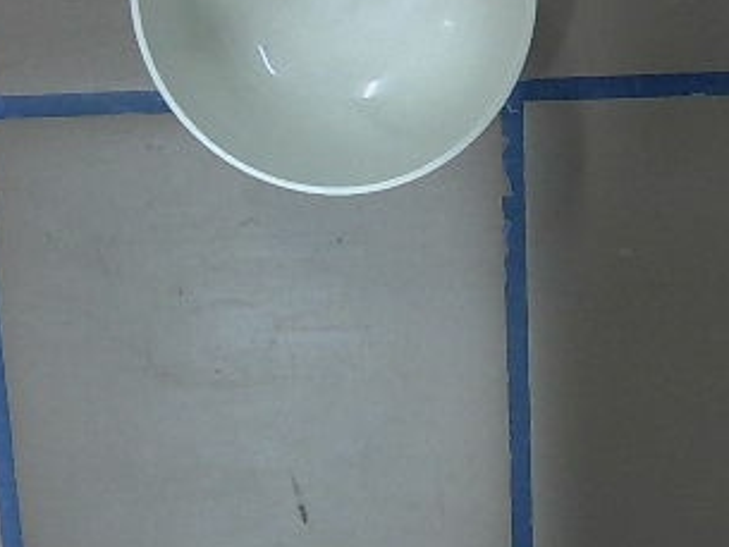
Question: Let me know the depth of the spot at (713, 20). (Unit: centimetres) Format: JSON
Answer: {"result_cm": 46.3}

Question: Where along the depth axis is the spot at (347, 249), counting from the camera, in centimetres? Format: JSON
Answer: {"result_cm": 50.2}

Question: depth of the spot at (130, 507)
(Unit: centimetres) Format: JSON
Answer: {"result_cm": 53.8}

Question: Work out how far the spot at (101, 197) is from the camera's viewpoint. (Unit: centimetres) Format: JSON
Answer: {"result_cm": 50.8}

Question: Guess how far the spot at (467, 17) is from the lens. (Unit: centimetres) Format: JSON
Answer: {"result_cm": 46.5}

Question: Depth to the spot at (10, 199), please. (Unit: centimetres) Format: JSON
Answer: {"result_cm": 51.1}

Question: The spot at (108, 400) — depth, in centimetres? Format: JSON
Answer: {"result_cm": 52.7}

